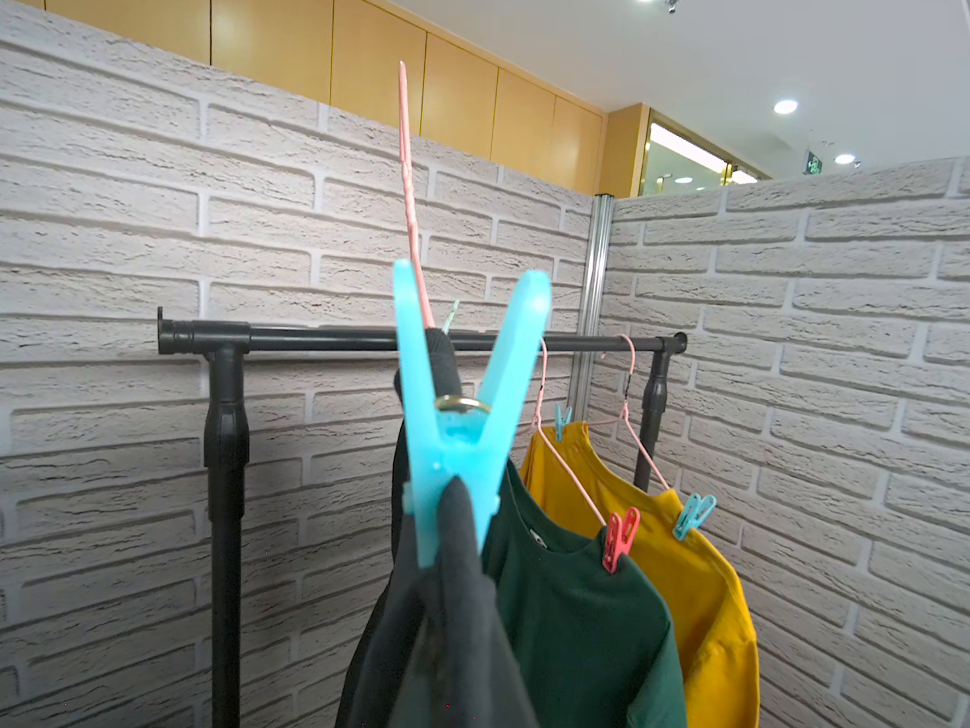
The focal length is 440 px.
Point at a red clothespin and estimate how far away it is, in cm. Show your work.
Position in the image: (620, 534)
Opposite edges: (609, 572), (627, 510)
Span in pixels = sqrt((627 - 609)^2 + (572 - 510)^2) = 65 px
Real span ≈ 5.4 cm
Distance = focal length * real span / span in pixels = 440 * 5.4 / 65 = 36.6 cm
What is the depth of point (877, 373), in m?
0.603
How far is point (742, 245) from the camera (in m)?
0.730
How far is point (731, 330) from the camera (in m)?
0.750
